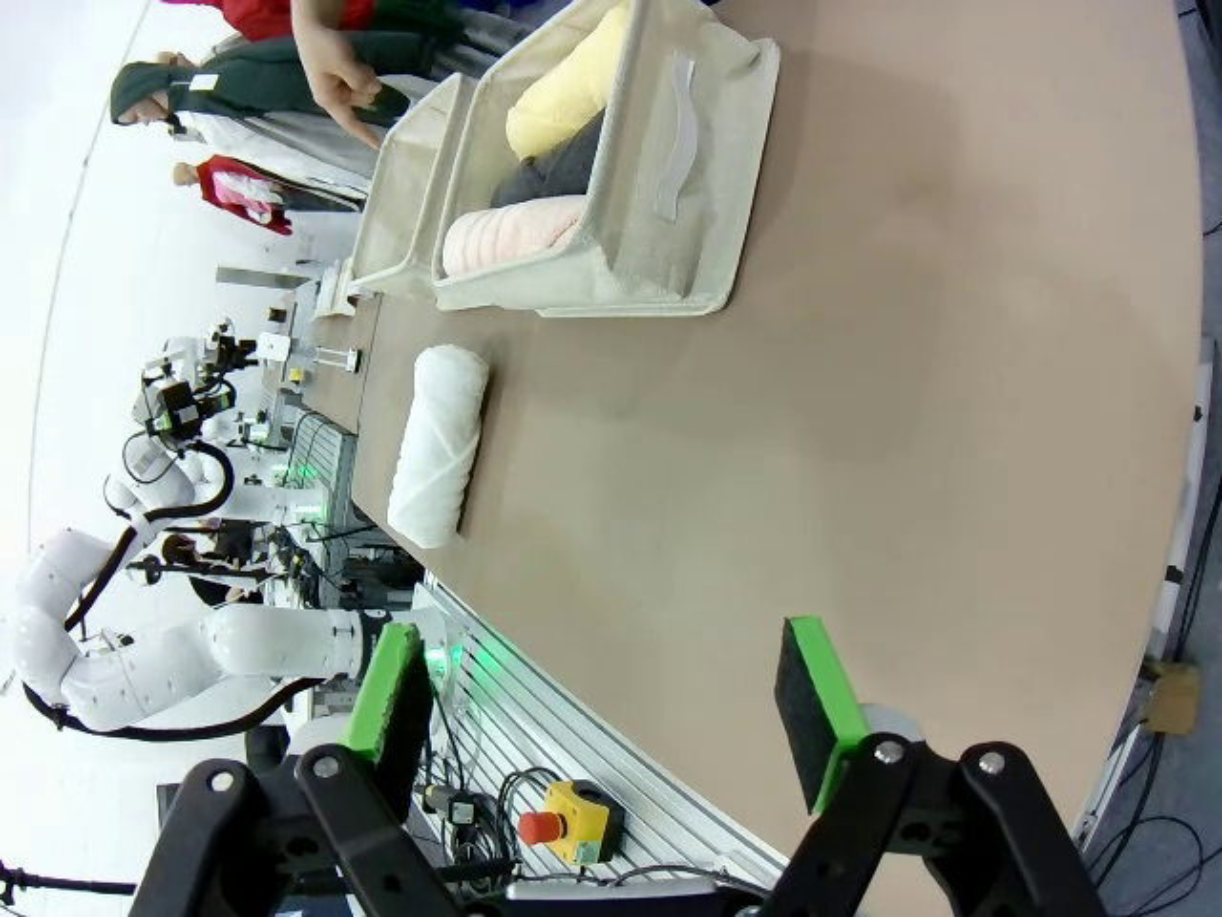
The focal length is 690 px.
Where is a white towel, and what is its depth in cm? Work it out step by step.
Pixel: (442, 446)
Edge pixels: (419, 548), (458, 347)
Size in the image = sqrt((458 - 419)^2 + (548 - 347)^2) = 205 px
Physical size ≈ 22.2 cm
Depth = focal length * physical size / size in the image = 690 * 22.2 / 205 = 74.7 cm
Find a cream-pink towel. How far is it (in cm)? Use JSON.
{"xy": [512, 234], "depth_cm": 49.7}
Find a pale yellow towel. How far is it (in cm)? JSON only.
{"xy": [564, 98], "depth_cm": 49.1}
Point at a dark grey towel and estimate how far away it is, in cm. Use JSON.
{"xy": [537, 182], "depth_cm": 53.5}
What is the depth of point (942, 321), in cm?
32.2
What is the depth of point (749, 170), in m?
0.432
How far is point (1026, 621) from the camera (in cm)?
26.8
